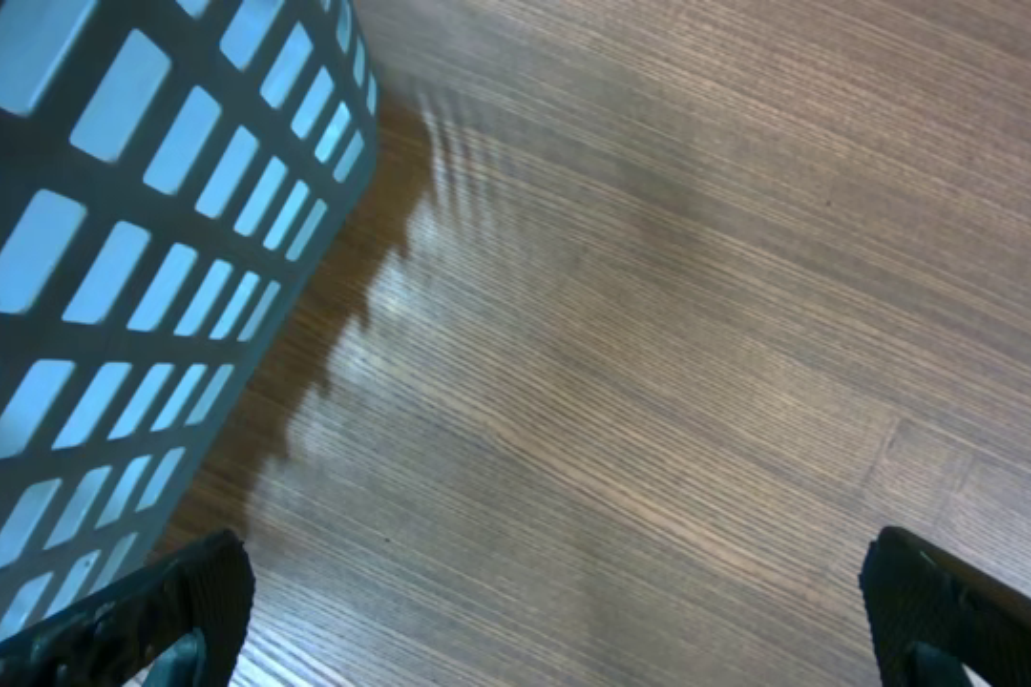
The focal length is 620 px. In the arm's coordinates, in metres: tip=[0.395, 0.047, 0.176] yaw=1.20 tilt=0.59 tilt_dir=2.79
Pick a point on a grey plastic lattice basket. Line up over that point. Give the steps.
Grey plastic lattice basket: at (163, 132)
Spot straight below the gripper: (564, 473)
Offset right in the picture: about -0.090 m
Offset up in the picture: about 0.086 m
Picture right, in the arm's axes = (cos(yaw), sin(yaw)) = (cos(1.20), sin(1.20)) = (0.362, 0.932)
Picture up, in the arm's axes = (-sin(yaw), cos(yaw)) = (-0.932, 0.362)
Move = offset right * picture right + offset up * picture up = -0.090 * (0.362, 0.932) + 0.086 * (-0.932, 0.362) = (-0.113, -0.053) m
Goal = tip + move = (0.395, 0.047) + (-0.113, -0.053) = (0.282, -0.006) m
Distance to move = sqrt((-0.113)^2 + (-0.053)^2) = 0.125 m
Lined up before the move (within 0.02 m)? 0.125 >= 0.02, so no
